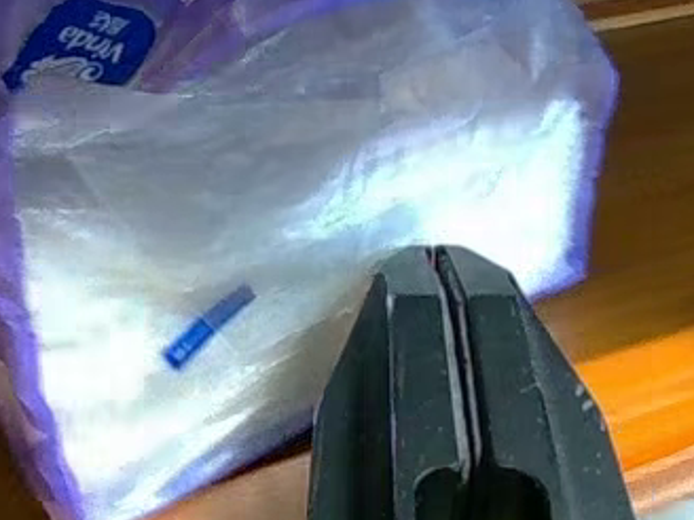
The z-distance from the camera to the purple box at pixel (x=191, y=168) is 11 centimetres.
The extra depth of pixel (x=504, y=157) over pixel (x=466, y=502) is 5 centimetres.
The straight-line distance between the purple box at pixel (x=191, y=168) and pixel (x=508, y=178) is 5 centimetres.
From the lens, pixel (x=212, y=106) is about 11 centimetres away.
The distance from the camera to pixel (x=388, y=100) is 11 centimetres.
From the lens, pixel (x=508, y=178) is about 12 centimetres away.
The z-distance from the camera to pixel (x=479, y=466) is 7 centimetres.
